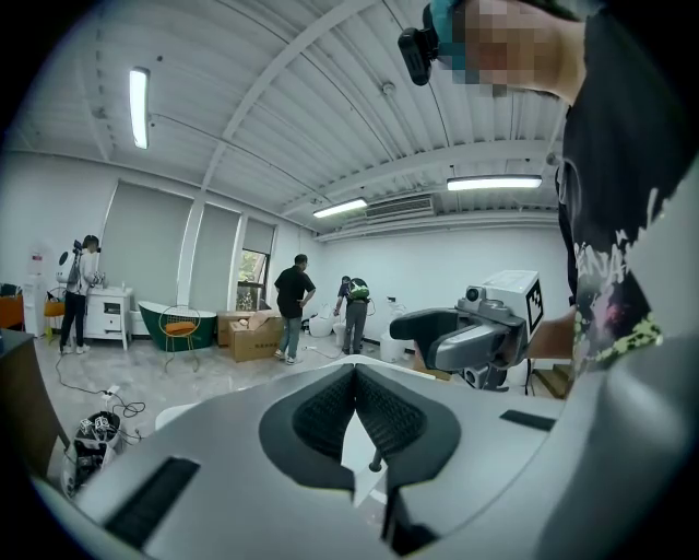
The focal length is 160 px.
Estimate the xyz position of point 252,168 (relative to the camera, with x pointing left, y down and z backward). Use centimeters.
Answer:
(172.6, -197.4, -236.5)

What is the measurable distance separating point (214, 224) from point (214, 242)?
394 millimetres

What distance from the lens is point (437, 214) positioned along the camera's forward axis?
3.305 meters

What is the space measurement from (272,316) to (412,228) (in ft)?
11.587

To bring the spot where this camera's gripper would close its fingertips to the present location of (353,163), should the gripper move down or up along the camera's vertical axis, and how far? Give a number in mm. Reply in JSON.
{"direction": "up", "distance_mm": 1866}

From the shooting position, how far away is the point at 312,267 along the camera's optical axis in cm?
509.5

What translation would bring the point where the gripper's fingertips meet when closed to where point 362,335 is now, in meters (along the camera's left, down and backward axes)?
(-0.235, 1.053, -3.068)

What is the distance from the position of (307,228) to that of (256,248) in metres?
1.713

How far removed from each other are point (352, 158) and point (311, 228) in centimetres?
276.8

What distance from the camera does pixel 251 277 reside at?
12.959ft

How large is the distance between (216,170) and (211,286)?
2.387 meters

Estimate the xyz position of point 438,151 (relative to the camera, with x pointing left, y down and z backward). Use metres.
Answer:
(-1.170, -1.695, -1.699)

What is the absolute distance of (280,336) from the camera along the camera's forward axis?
2.784 metres

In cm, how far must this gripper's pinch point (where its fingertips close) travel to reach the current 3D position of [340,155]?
276.7

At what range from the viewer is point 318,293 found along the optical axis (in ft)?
17.226

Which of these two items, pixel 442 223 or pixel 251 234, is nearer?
pixel 442 223

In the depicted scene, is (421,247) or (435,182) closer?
(435,182)

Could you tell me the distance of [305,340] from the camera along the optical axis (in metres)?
3.766

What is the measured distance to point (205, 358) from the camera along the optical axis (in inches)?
78.77

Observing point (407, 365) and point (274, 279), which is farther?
point (274, 279)

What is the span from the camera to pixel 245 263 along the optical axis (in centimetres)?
375.5

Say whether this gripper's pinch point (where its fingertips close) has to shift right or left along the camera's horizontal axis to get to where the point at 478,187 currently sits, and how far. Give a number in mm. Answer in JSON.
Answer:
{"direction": "right", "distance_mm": 1731}

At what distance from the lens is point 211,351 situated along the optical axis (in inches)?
88.84

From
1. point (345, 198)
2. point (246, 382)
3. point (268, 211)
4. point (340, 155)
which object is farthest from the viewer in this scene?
point (268, 211)

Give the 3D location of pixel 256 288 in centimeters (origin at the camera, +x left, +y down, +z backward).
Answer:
(250.5, 22.8, -406.6)

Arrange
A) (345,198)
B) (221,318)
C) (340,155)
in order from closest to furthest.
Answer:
(340,155) < (221,318) < (345,198)

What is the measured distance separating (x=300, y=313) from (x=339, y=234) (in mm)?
2590
